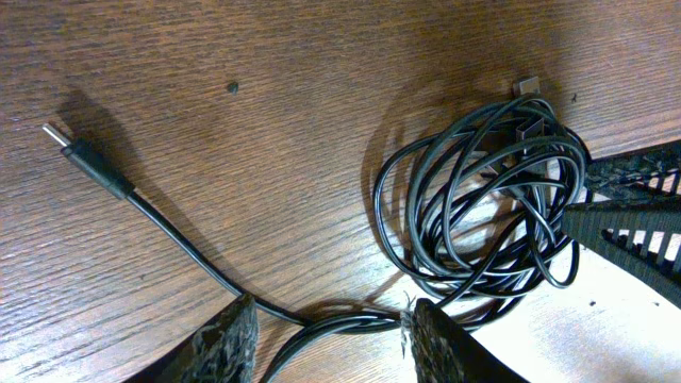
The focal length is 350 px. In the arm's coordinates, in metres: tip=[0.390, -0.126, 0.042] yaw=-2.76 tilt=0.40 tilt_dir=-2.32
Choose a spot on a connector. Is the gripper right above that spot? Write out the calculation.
Connector: at (79, 150)
Spot straight below the gripper: (293, 239)
Error right in the image ≈ -0.065 m
Error up in the image ≈ 0.041 m
Image right, in the arm's axes = (cos(yaw), sin(yaw)) = (cos(-2.76), sin(-2.76)) = (-0.928, -0.372)
Image up, in the arm's axes = (-sin(yaw), cos(yaw)) = (0.372, -0.928)
Move = error right * image right + error up * image up = -0.065 * (-0.928, -0.372) + 0.041 * (0.372, -0.928) = (0.076, -0.014) m
Goal = tip + move = (0.390, -0.126) + (0.076, -0.014) = (0.466, -0.140) m
Length of the move = sqrt(0.076^2 + (-0.014)^2) = 0.077 m
Lined up (within 0.02 m)? 0.077 >= 0.02, so no
